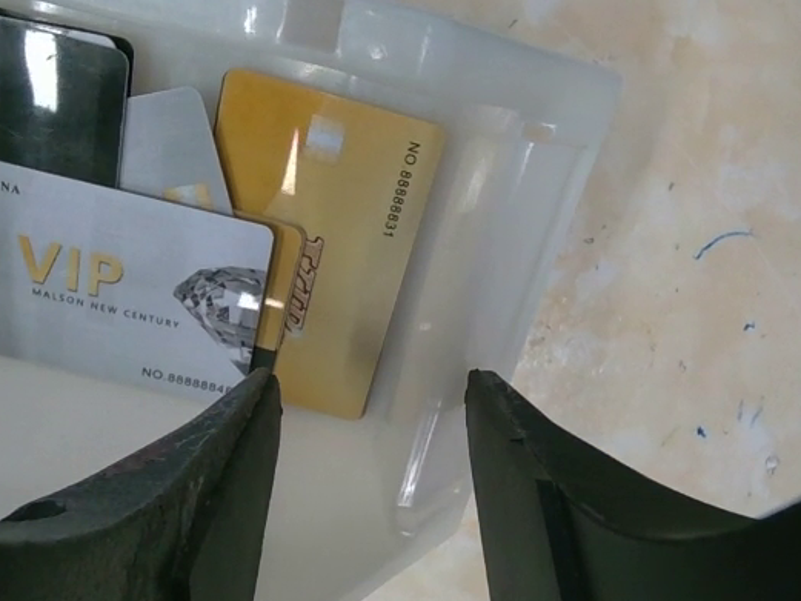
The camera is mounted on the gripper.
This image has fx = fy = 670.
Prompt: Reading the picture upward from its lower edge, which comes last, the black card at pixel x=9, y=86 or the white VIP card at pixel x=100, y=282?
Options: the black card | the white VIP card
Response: the black card

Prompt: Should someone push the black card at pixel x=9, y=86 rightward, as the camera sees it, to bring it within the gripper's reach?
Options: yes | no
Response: yes

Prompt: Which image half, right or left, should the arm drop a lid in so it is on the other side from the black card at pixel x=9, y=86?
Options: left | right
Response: right

